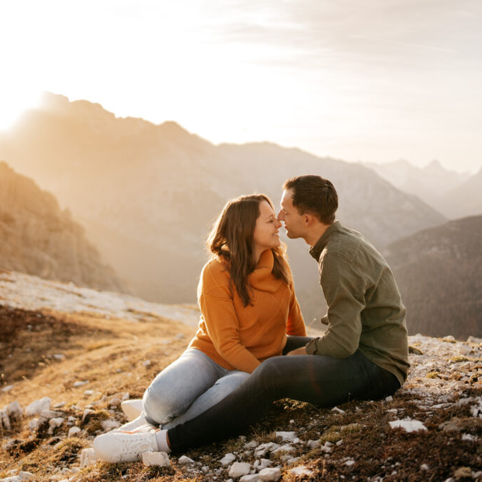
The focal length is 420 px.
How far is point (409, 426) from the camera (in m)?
4.375
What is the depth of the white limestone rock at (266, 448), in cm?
489.1
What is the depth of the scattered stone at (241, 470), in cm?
449.6
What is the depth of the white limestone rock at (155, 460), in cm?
494.1
